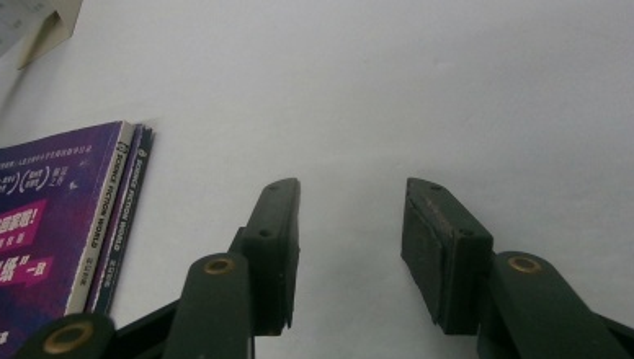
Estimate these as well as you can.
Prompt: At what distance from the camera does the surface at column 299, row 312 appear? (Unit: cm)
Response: approximately 12.2 cm

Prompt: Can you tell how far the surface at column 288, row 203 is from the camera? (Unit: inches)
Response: approximately 3.4 in

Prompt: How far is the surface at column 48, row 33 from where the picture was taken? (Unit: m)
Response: approximately 0.307 m

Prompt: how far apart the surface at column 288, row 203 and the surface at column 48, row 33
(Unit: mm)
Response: approximately 341 mm

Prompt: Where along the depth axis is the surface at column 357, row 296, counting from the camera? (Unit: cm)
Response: approximately 11.5 cm

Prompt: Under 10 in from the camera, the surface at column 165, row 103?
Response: yes

